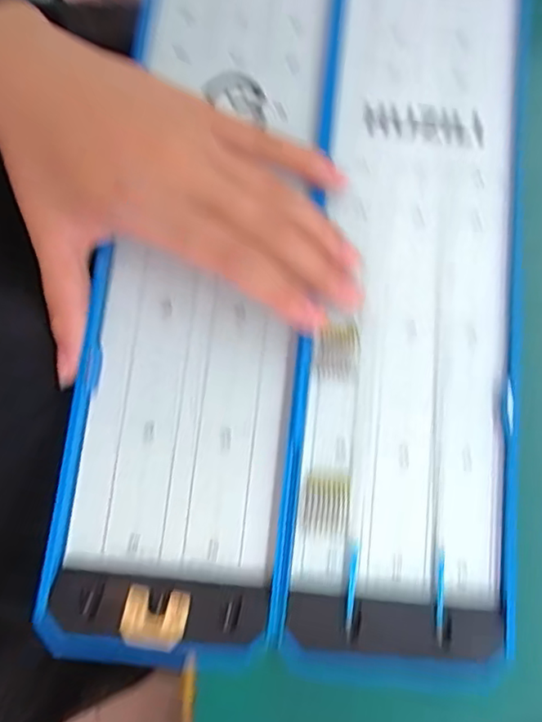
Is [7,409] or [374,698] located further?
[7,409]

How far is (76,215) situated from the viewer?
0.768 ft

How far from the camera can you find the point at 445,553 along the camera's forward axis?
229mm

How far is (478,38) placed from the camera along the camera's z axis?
25.1 centimetres

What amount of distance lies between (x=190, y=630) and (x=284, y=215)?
160 mm

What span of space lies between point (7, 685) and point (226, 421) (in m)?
0.233

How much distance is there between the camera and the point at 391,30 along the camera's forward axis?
0.262 metres

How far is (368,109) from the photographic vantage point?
252 mm

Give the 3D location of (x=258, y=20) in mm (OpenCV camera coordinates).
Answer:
(-6, -163, 269)

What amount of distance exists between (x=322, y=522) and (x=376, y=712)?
0.069m

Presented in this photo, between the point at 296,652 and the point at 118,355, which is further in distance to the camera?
the point at 118,355

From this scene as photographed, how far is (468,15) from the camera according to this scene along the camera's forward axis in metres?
0.252

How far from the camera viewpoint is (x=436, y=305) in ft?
0.787

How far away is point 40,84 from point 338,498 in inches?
7.85

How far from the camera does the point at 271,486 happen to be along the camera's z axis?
0.238m

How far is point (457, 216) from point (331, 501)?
0.132m

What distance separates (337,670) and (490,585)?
65 mm

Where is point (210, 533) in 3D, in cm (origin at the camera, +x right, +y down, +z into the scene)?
(-2.2, 6.7, 24.1)

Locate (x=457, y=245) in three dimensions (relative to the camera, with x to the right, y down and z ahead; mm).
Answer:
(82, -51, 243)

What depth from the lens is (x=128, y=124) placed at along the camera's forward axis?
22.6 centimetres
